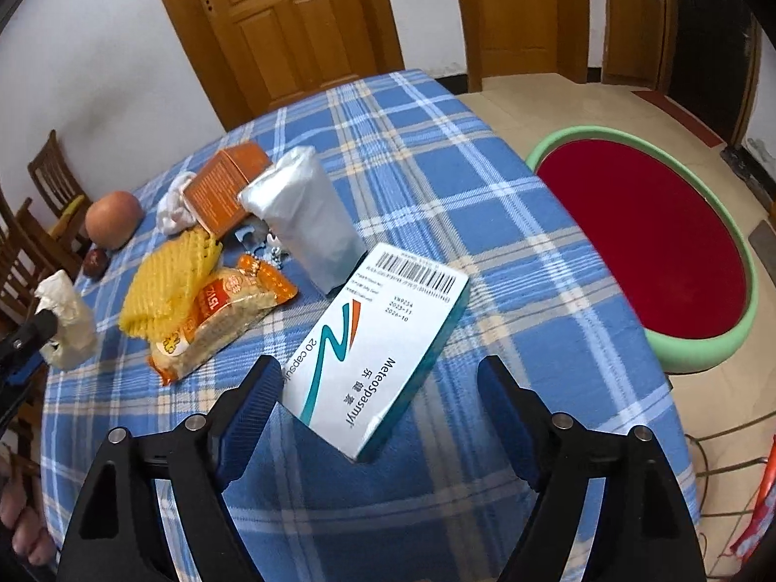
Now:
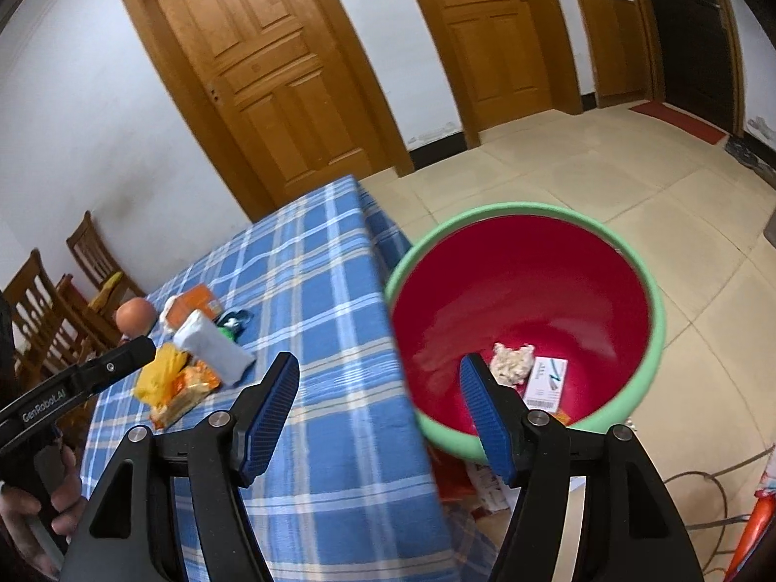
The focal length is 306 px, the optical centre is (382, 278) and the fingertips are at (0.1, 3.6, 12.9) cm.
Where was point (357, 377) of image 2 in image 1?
[564, 271]
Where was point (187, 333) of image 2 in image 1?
[285, 182]
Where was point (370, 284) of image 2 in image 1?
[522, 167]
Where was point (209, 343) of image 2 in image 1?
[316, 204]
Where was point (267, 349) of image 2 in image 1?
[387, 234]
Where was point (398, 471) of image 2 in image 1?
[647, 383]
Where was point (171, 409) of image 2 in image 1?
[195, 344]
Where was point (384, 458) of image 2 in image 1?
[631, 370]
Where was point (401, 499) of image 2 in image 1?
[656, 416]
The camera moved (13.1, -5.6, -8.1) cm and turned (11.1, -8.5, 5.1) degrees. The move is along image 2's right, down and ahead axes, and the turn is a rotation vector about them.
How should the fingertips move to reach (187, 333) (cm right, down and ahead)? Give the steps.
Match in image 1: (285, 182)
Lens distortion: too large to triangulate
Depth ≈ 20.3 cm
Right of the camera ≈ -15.4 cm
Down from the camera ≈ 4.3 cm
Offset = (right, down, depth) - fingertips = (-15.4, 4.3, 20.3) - (0.1, 3.6, 12.9) = (-15.5, 0.7, 7.4) cm
If I closed now, would that point be between the fingertips? no
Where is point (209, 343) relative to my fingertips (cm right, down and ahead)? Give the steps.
Match in image 1: (316, 204)
Lens distortion: too large to triangulate
Depth ≈ 21.4 cm
Right of the camera ≈ -13.9 cm
Down from the camera ≈ 5.2 cm
Offset = (right, down, depth) - fingertips = (-13.9, 5.2, 21.4) - (0.1, 3.6, 12.9) = (-14.0, 1.6, 8.5) cm
If I closed now, would that point be between the fingertips? no
